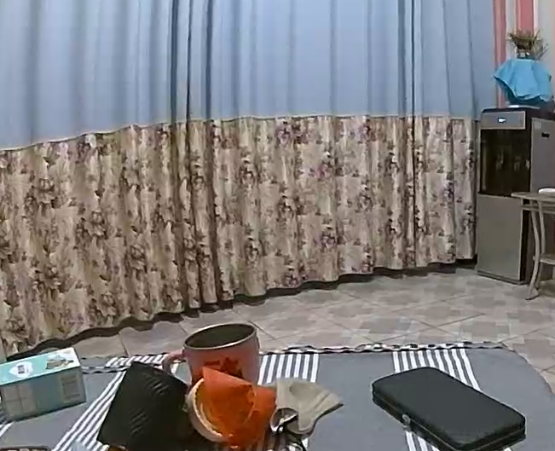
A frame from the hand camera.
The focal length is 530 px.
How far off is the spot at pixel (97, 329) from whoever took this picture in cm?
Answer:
Somewhere near 251cm.
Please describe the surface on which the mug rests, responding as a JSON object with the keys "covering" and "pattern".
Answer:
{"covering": "grey cloth", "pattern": "white and dark stripes"}
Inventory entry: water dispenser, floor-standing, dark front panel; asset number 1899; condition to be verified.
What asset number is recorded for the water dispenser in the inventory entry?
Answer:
Asset number 1899
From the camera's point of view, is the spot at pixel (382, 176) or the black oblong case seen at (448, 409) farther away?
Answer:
The spot at pixel (382, 176) sits farther back.
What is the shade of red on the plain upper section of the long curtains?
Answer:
The plain upper section of the curtains is light blue, not red.
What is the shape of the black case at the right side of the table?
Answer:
It is a flat rectangle with rounded corners.
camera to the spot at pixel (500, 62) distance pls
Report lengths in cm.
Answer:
The spot at pixel (500, 62) sits about 307cm away.
